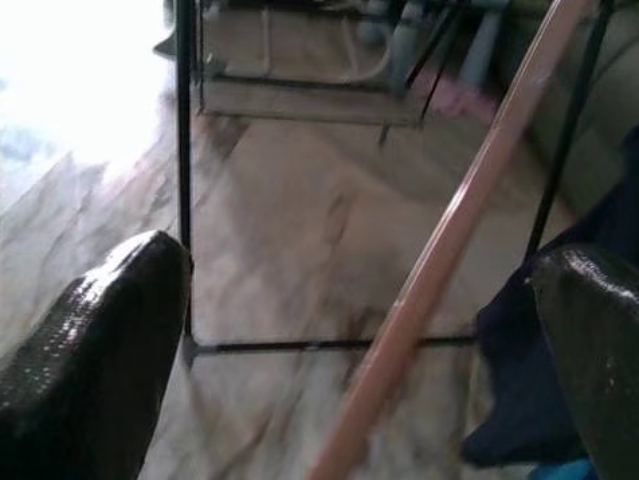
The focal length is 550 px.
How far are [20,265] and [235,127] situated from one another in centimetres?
52.7

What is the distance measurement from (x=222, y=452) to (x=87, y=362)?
0.763 meters

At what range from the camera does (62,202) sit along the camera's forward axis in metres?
0.998

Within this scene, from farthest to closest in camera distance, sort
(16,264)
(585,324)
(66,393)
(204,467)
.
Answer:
(16,264)
(204,467)
(585,324)
(66,393)

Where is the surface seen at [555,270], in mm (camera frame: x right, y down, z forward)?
(41, 5, 96)

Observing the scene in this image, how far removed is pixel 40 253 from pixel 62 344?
966mm

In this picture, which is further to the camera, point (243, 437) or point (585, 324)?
point (243, 437)

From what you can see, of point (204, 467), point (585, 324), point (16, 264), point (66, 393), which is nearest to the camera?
point (66, 393)

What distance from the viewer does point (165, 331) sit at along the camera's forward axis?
88 mm

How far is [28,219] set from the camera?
0.962m

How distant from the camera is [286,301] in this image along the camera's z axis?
3.081ft

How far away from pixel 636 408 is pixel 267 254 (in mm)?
935

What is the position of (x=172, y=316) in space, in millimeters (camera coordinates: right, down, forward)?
(-25, 13, 91)

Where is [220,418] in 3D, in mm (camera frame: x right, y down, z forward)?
(-145, 261, 792)

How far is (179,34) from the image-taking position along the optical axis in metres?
0.600

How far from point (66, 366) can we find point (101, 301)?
0.012 meters

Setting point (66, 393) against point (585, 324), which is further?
point (585, 324)

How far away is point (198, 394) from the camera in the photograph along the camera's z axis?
2.655ft

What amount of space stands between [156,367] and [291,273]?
0.897 meters

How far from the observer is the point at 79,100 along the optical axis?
1.187 meters

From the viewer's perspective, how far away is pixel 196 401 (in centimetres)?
80.2

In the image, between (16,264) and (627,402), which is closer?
(627,402)

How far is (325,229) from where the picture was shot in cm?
106.4
